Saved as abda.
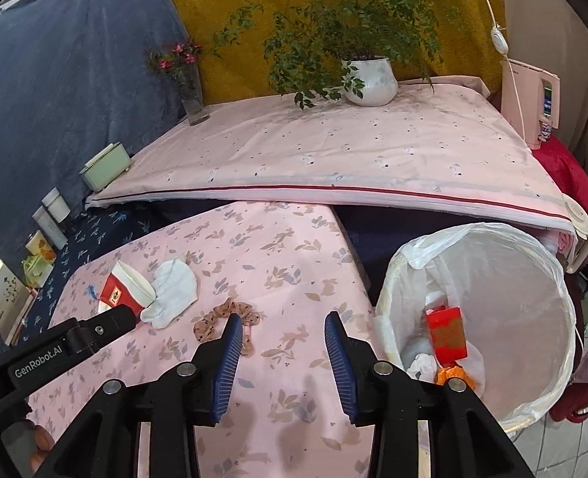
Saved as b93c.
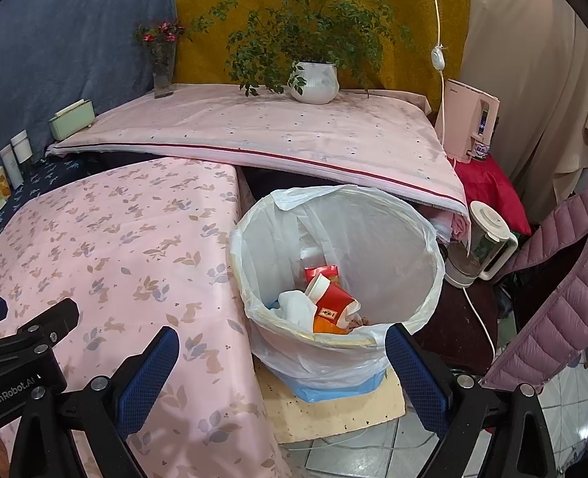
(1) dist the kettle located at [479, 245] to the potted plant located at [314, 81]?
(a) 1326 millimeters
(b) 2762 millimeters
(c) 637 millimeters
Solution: c
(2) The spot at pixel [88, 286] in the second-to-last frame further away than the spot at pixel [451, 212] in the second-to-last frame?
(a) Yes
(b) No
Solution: a
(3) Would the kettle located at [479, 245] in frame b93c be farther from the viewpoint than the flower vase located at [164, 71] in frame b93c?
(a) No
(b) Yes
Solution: a
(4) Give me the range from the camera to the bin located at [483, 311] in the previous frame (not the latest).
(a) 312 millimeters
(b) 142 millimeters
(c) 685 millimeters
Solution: a
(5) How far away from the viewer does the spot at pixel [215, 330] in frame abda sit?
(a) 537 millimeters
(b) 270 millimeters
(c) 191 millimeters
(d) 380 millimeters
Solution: b
